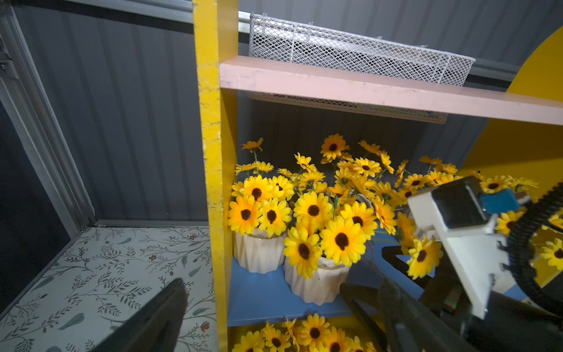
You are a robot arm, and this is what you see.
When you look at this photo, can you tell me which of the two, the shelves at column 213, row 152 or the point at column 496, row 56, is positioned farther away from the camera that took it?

The point at column 496, row 56.

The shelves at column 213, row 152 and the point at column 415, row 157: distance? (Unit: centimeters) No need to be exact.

62 centimeters.

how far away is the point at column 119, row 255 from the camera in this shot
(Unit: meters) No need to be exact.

0.45 meters.

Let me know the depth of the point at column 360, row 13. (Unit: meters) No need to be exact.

0.39 meters.

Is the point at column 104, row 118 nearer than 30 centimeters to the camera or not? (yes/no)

No.

